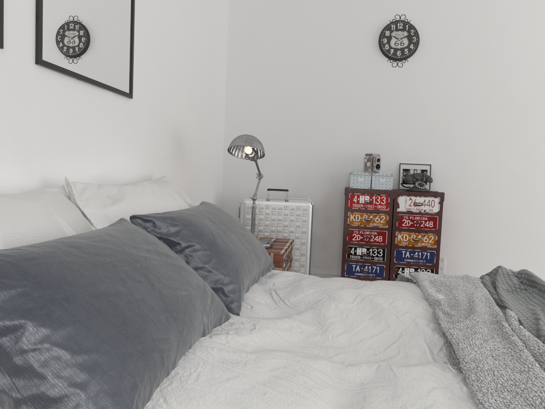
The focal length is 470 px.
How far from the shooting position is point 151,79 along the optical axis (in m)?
2.52

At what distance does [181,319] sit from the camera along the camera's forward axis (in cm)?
109

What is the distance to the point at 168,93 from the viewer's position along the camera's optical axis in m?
2.77

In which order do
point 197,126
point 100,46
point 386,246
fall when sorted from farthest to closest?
point 386,246 → point 197,126 → point 100,46

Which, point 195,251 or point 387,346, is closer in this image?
point 387,346

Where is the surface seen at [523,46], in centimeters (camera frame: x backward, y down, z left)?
(-375, -126, -199)

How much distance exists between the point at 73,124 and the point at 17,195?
63 centimetres

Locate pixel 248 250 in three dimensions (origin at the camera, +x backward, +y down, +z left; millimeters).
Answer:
(-1942, 189, 97)

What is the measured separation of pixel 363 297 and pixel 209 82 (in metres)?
2.35

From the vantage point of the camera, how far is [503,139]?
381 cm

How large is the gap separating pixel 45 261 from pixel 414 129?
3.48 meters

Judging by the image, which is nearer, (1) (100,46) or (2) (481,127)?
(1) (100,46)

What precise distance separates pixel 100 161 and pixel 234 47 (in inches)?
94.0

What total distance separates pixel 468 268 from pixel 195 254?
2981 millimetres

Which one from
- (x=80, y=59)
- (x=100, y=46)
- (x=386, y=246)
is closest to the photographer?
(x=80, y=59)

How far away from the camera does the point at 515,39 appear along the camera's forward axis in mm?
3754

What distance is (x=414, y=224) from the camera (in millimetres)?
3675

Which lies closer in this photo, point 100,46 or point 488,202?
point 100,46

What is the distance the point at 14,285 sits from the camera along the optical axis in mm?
801

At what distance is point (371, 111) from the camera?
155 inches

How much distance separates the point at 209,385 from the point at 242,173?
10.6 ft

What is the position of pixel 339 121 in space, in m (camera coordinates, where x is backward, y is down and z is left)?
(-3.98, -0.70, -0.57)

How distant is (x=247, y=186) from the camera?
13.6 ft
